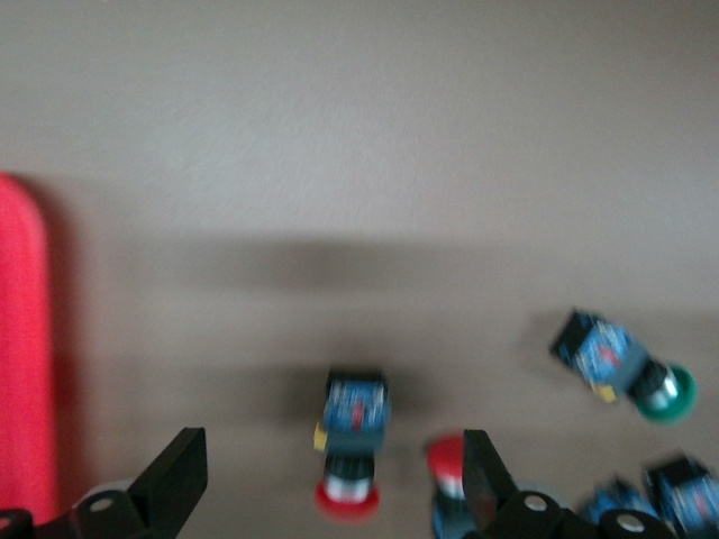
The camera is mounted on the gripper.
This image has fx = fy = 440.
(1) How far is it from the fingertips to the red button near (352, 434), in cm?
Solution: I'd put it at 8.0 cm.
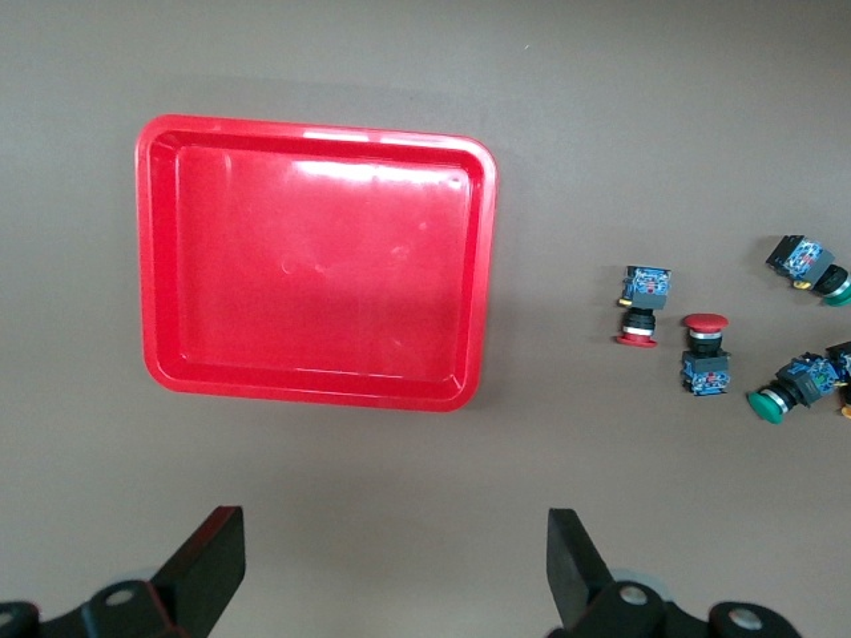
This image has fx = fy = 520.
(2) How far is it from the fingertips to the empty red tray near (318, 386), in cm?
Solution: I'd put it at 37.7 cm.
